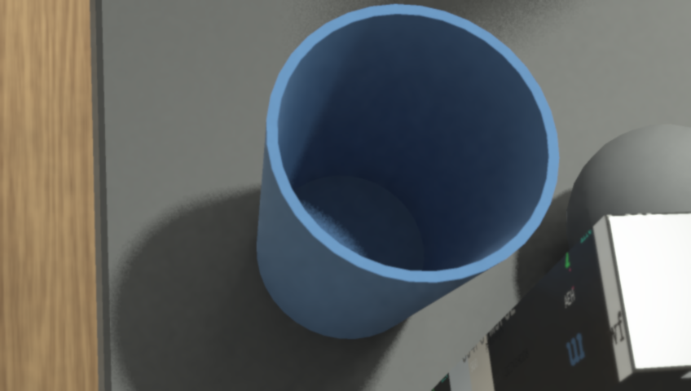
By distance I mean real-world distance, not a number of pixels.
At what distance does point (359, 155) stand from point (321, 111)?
3.8cm

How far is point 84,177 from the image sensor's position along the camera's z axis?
4.783 ft

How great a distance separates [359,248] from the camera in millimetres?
540

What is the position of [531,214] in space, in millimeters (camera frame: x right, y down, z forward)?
(50, 5, 455)

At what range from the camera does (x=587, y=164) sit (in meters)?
0.532

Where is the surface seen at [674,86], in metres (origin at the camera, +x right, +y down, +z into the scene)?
(0.116, -0.038, 0.591)

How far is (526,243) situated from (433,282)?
0.122 metres

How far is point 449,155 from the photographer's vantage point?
1.691 ft

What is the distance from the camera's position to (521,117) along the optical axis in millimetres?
476

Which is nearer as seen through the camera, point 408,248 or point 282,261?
point 282,261

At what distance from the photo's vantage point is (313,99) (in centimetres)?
49.2

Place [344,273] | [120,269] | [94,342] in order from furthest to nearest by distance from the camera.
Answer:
1. [94,342]
2. [120,269]
3. [344,273]

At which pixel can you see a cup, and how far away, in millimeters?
[398,167], 537 millimeters

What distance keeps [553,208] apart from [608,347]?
0.618 ft

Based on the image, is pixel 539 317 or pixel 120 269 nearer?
pixel 539 317

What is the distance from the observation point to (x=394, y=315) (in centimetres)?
49.4

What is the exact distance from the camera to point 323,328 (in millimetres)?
523

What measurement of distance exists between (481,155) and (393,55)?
0.041m
